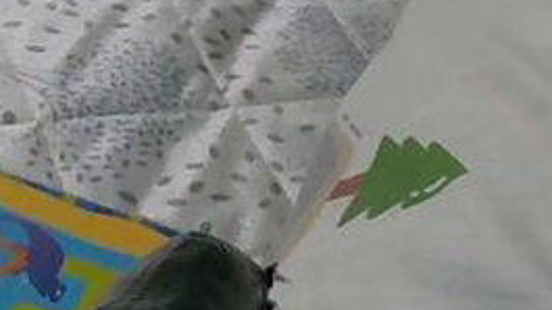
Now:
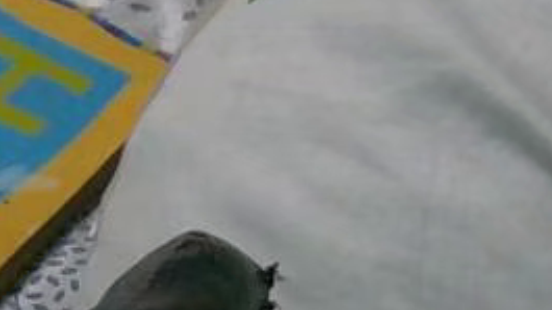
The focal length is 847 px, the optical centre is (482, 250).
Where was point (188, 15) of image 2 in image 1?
[264, 203]
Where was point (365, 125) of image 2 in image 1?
out of view
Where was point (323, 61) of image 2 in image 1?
[412, 293]
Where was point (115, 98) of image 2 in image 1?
hidden
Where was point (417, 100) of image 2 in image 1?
out of view
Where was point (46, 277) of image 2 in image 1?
out of view
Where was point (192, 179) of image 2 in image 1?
out of view
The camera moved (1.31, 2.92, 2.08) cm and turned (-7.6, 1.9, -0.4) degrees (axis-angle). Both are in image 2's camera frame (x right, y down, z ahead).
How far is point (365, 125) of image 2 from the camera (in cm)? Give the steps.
In image 1: out of view, so can't triangulate
Depth ≈ 20.4 cm
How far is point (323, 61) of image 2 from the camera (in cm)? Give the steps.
In image 1: (412, 293)
Lens distortion: small
Without the rotation = (412, 293) rotated by (7.6, -1.9, 0.4) degrees = (384, 180)
Disparity in y = 180 - 61 = 119 px
Pixels from centre = 180 - 250 = -70 px
Depth = (focal length · move down - pixels from centre · move ahead) / disparity = (847 · 2.92 - (-70) · 2.08) / 119 = (2473.24 - (-145.6)) / 119 = 2618.84 / 119 = 22.0 cm
